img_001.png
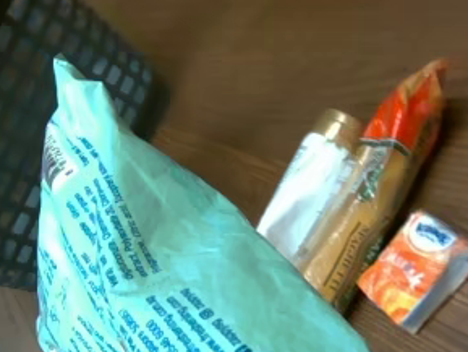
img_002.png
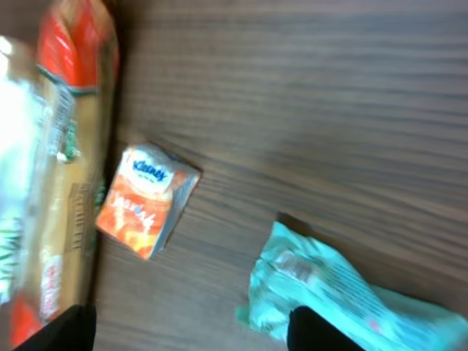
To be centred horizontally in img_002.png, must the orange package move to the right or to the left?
right
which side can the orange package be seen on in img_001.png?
right
